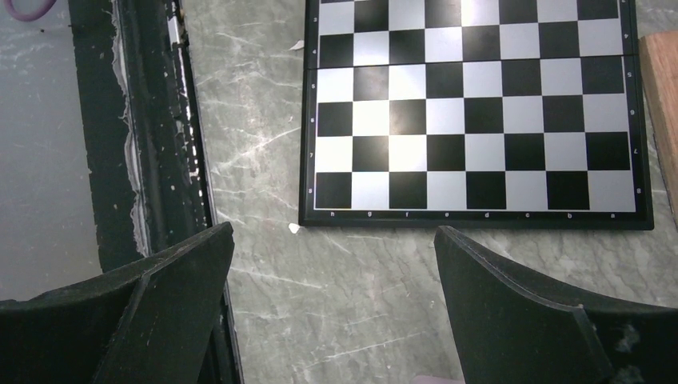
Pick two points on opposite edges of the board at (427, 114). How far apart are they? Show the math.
Real span ≈ 27.7 cm
Edges: (304, 114), (642, 114)
Span in the image = 642 − 304 = 338 px
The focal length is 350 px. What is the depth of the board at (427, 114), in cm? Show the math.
Depth = focal length × real span ÷ span in the image = 350 × 27.7 ÷ 338 = 28.7 cm
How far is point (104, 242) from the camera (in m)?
0.337
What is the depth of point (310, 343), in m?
0.304
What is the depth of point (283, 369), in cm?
30.5
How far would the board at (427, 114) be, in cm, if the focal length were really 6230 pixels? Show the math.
Depth = focal length × real span ÷ span in the image = 6230 × 27.7 ÷ 338 = 510.6 cm
